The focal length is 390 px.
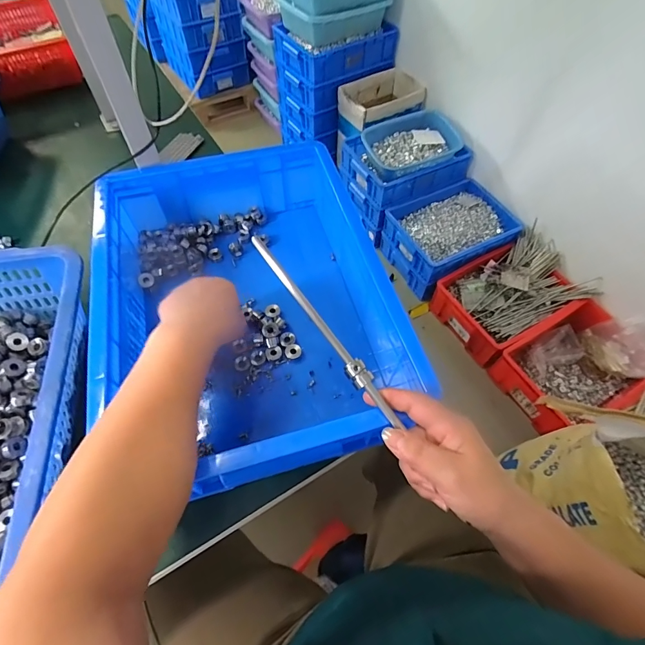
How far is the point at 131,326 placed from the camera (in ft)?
1.47

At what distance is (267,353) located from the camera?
1.534 feet

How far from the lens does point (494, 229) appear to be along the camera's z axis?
1.50 meters

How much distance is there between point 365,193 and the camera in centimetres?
151.7

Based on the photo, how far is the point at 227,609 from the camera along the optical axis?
51.1 cm

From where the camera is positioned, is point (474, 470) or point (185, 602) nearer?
point (474, 470)

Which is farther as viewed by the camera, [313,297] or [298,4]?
[298,4]

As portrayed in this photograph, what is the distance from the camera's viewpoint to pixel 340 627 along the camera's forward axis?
0.30 metres

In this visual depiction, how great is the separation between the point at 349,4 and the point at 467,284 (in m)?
1.06

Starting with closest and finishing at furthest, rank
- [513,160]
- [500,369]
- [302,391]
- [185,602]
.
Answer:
[302,391] < [185,602] < [500,369] < [513,160]

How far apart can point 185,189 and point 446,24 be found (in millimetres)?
1485

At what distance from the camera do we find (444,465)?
11.47 inches

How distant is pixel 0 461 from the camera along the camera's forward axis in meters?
0.39

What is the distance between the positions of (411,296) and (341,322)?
3.302ft

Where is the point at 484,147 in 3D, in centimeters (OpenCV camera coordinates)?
(71.1, -77.0, 169.6)

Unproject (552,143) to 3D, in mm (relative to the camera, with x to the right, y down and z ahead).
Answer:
(851, -662, 1426)

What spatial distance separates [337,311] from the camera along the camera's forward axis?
52.2 cm

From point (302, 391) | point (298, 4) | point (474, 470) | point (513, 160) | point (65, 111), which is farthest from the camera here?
point (513, 160)

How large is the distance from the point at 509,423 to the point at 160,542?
4.003 feet

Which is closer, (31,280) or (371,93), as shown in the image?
(31,280)

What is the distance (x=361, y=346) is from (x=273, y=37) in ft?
5.52

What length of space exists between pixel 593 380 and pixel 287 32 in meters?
1.72

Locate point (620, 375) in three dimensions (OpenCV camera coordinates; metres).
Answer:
(0.958, 0.169, 1.239)
